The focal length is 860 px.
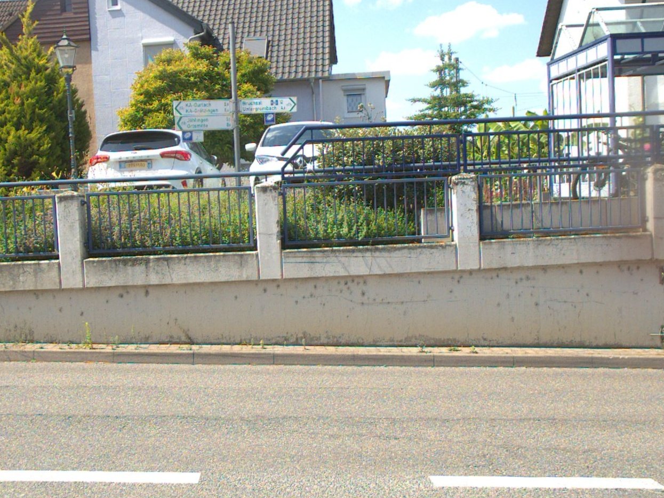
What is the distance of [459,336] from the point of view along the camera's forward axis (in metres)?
11.4

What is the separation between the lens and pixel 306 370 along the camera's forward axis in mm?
10219

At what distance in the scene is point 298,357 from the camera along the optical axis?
10.7 meters

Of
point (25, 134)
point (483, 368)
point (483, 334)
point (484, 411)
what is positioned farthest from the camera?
point (25, 134)

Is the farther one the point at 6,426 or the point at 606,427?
the point at 606,427

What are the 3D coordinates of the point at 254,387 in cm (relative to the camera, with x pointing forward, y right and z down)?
(896, -81, 138)

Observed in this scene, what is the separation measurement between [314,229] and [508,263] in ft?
8.30

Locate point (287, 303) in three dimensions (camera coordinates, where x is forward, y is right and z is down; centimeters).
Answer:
(1116, -57, 67)

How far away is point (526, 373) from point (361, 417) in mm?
3370

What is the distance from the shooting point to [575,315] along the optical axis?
11.5 m

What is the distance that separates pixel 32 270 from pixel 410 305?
16.1 ft

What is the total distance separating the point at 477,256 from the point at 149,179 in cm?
441

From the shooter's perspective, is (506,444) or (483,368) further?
(483,368)

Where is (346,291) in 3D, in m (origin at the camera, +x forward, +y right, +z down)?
(11.19, 0.18, 0.53)

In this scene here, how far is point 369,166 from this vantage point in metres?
11.6

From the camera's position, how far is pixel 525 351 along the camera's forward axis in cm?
1108

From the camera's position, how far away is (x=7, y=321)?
10992 mm

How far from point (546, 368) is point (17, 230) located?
23.0 ft

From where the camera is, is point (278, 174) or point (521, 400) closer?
point (521, 400)

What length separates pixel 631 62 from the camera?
1696 centimetres

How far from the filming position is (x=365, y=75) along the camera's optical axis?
32.2m

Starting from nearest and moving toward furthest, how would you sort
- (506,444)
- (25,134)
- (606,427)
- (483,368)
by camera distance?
1. (506,444)
2. (606,427)
3. (483,368)
4. (25,134)

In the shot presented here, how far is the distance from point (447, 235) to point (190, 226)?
339 cm
